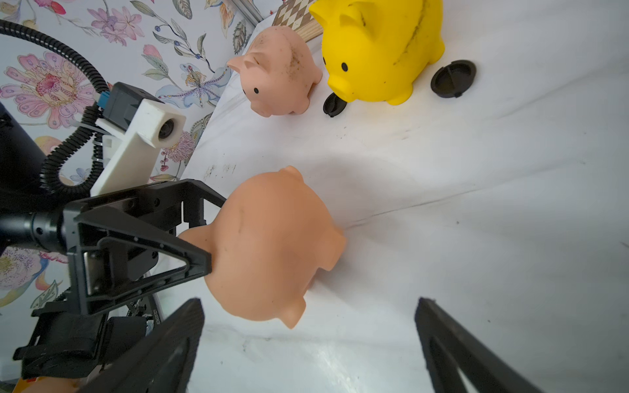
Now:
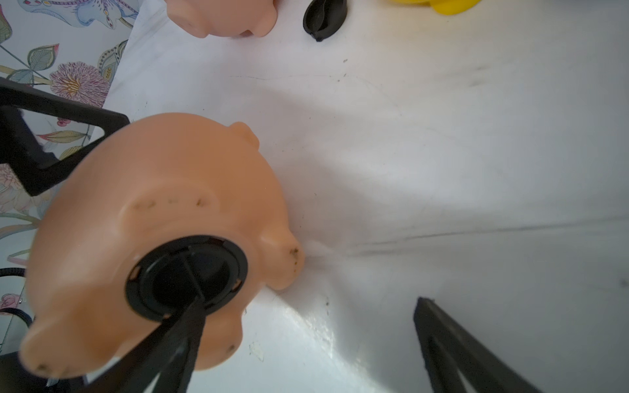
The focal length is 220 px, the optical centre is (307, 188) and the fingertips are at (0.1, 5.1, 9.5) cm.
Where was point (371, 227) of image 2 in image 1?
[356, 211]
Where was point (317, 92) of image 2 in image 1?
[329, 144]
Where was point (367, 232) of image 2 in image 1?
[354, 215]
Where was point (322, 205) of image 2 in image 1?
[331, 204]
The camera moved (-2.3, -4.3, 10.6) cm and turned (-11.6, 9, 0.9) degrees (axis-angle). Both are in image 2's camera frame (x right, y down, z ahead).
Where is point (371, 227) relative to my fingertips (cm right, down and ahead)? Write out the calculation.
In image 1: (356, 211)
Lens distortion: small
Corrected for the turn = (356, 211) rotated by (11.6, -9, -0.9) degrees = (321, 166)
Parallax in y = 166 − 227 = -61 px
Pixels from centre = 166 − 188 = -22 px
Depth = (focal length × move down − pixels from centre × move ahead) ÷ parallax = (220 × (-4.3) − (-22) × 10.6) ÷ (-61) = (-946 − (-233.2)) ÷ (-61) = -712.8 ÷ (-61) = 11.7 cm
Right of the camera ≈ 3.4 cm
Down from the camera ≈ 1.9 cm
Offset = (right, down, depth) − fingertips = (3.4, 1.9, 11.7) − (0.1, 5.1, 9.5) = (3.3, -3.2, 2.2) cm
If I closed now, would that point be between the fingertips? no
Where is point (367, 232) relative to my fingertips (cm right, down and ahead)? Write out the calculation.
In image 1: (354, 215)
Lens distortion: small
Corrected for the turn = (354, 215) rotated by (11.6, -9, -0.9) degrees = (319, 170)
Parallax in y = 170 − 232 = -62 px
Pixels from centre = 170 − 188 = -18 px
Depth = (focal length × move down − pixels from centre × move ahead) ÷ parallax = (220 × (-4.3) − (-18) × 10.6) ÷ (-62) = (-946 − (-190.8)) ÷ (-62) = -755.2 ÷ (-62) = 12.2 cm
Right of the camera ≈ 3.4 cm
Down from the camera ≈ 2.3 cm
Offset = (right, down, depth) − fingertips = (3.4, 2.3, 12.2) − (0.1, 5.1, 9.5) = (3.3, -2.8, 2.7) cm
If I closed now, would that point be between the fingertips? no
